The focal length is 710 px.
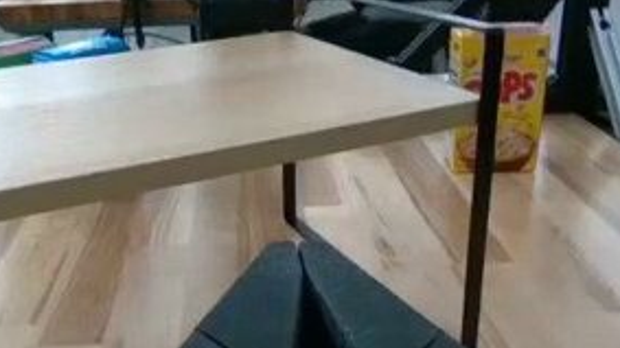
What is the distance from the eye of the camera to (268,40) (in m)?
0.474

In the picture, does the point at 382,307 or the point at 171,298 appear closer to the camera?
the point at 382,307

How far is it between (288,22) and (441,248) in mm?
316

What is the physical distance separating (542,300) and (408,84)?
6.97 inches

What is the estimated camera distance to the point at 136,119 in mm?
322

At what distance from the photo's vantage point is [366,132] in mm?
317

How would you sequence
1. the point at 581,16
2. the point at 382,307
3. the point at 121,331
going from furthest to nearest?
1. the point at 581,16
2. the point at 121,331
3. the point at 382,307

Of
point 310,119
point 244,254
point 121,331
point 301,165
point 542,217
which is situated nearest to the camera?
point 310,119

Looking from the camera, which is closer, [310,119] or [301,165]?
[310,119]

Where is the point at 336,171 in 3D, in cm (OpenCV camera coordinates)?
(2.2, -0.2, 64.8)

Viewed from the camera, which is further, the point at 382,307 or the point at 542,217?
the point at 542,217

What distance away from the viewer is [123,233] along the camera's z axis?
1.754 ft

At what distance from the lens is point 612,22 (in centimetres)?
75.7

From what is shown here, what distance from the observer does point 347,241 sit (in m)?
0.526

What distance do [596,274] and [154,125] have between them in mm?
320

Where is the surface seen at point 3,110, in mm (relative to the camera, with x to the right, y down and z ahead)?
(-151, -31, 334)

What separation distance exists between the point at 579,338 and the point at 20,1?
5.470ft

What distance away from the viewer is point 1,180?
0.255 metres

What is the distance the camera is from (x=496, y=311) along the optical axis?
0.444 metres

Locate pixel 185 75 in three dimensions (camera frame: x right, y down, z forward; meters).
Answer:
(-0.071, -0.056, 0.395)

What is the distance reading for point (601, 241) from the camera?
1.726ft

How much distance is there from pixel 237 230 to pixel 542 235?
223 mm

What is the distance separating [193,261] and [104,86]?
168 millimetres
